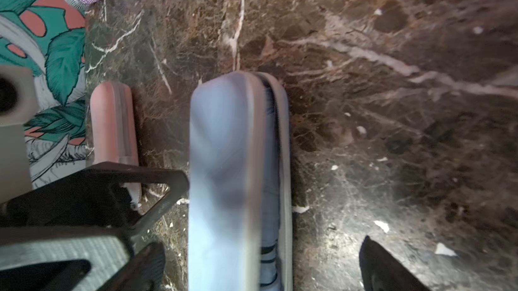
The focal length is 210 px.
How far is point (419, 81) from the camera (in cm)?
11.4
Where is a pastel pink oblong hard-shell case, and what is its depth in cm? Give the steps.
Position in the image: (112, 112)
Edges: (92, 125), (134, 122)
Span in pixels = sqrt((134 - 92)^2 + (125 - 122)^2) = 42 px
True span: about 6.4 cm
Distance from the camera = focal length * true span / span in pixels = 210 * 6.4 / 42 = 32.0 cm
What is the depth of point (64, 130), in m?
0.501
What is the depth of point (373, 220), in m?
0.130
